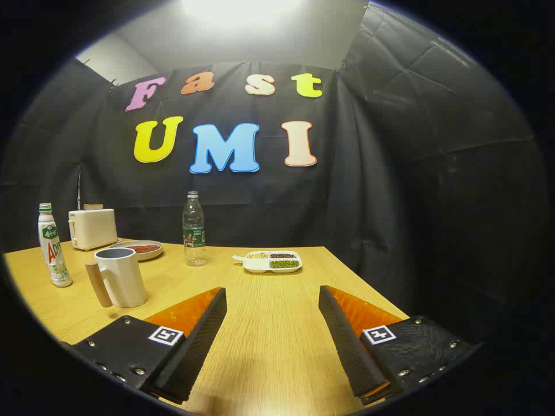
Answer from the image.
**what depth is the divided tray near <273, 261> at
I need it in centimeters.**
44.6

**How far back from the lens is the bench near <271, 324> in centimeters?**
21.4

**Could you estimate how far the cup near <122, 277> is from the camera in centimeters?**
19.8

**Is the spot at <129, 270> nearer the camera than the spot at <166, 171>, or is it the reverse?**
spot at <129, 270>

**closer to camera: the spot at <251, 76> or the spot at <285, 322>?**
spot at <285, 322>

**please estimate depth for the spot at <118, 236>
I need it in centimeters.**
79.6

